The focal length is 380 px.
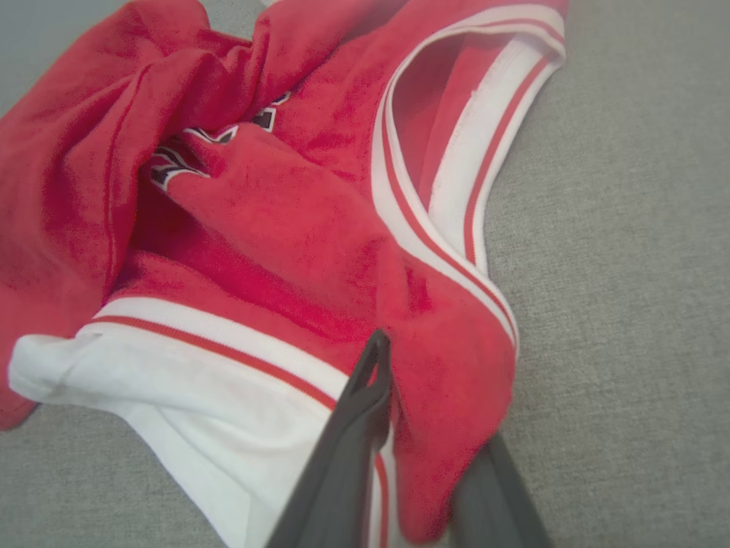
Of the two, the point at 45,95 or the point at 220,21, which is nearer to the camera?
the point at 45,95

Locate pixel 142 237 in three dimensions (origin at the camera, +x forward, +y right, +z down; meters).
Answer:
(0.157, -0.088, -0.015)

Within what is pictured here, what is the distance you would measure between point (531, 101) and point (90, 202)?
0.171m

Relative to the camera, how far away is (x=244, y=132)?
0.485ft

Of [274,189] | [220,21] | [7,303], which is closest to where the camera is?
[274,189]

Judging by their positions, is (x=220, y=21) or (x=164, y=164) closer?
(x=164, y=164)

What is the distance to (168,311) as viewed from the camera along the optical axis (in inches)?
5.14

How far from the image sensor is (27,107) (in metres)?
0.148

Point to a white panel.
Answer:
(171, 374)

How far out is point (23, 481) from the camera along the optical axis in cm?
14.9

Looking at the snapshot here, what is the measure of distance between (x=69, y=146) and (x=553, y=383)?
178 mm

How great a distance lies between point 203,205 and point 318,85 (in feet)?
0.278

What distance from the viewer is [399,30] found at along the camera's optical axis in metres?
0.169

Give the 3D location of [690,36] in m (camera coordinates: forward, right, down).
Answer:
(0.141, 0.139, -0.102)

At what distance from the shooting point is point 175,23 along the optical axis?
0.170 meters

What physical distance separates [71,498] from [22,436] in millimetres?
39

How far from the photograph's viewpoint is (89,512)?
0.136 meters

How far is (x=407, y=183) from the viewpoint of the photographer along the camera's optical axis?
132mm
